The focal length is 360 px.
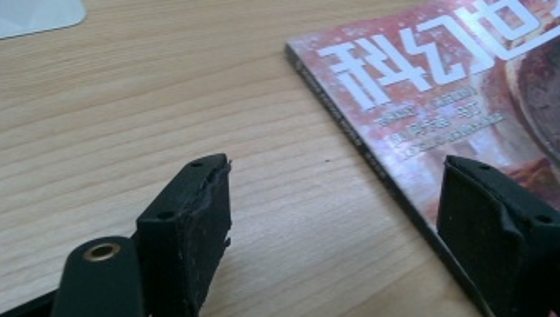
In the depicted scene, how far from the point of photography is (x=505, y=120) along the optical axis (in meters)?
0.154

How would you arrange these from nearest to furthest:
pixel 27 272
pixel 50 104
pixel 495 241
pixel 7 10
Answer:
pixel 495 241
pixel 27 272
pixel 50 104
pixel 7 10

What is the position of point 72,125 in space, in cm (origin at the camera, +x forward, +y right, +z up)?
(13.7, -7.6, 1.2)

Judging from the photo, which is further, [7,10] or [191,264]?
[7,10]

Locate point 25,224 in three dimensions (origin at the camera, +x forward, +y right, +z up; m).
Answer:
(0.114, -0.077, -0.020)

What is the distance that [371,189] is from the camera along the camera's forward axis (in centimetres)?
13.4

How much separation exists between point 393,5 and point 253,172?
14.9cm

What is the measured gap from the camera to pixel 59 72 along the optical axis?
0.153m

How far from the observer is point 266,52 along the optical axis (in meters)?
0.175

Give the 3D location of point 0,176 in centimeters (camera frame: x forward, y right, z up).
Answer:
(12.3, -9.1, -0.6)

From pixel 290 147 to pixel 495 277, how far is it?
0.087 m

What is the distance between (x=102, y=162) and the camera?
0.129m

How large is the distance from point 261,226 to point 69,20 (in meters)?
0.136

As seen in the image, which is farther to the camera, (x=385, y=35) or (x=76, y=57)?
(x=385, y=35)

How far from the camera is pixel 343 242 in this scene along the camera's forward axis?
12.0 cm

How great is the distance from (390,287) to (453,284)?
22 mm

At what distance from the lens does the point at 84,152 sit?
0.131 meters

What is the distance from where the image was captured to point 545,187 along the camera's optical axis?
13.2cm

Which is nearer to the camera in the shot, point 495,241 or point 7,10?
point 495,241

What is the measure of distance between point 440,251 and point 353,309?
37 millimetres

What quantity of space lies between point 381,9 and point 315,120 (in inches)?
4.13

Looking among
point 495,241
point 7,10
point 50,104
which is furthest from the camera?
point 7,10

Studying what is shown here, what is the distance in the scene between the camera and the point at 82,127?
13.8 centimetres
